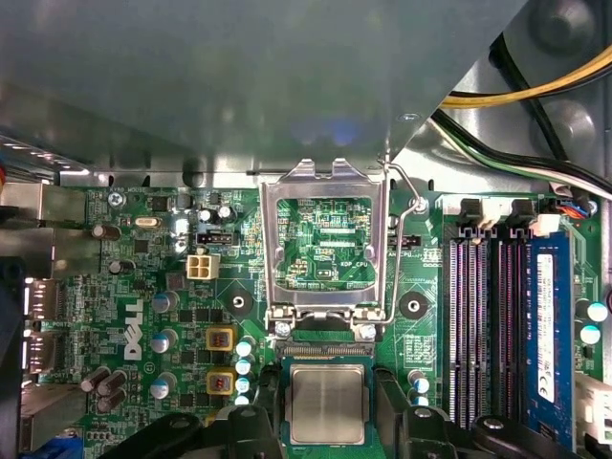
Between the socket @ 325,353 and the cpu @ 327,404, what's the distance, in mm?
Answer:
20
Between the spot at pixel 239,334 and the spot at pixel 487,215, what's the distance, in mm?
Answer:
112
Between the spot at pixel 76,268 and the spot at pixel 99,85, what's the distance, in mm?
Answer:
95
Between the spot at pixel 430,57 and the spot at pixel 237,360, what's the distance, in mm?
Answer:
137
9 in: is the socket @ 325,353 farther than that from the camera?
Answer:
no
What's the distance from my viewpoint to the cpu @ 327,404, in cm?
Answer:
15.0
